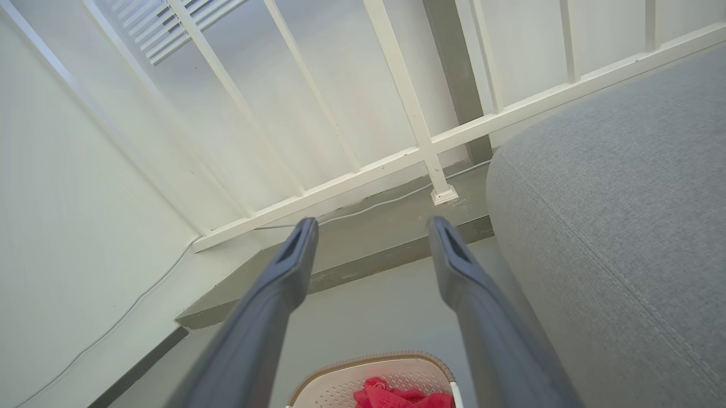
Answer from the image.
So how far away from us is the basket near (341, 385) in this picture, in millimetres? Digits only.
490
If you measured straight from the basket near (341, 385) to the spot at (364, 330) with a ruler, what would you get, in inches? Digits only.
8.0
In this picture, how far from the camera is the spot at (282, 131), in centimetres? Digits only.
102.2
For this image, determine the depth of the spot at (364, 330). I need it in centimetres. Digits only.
68.9
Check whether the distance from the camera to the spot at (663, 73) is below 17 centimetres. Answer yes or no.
no
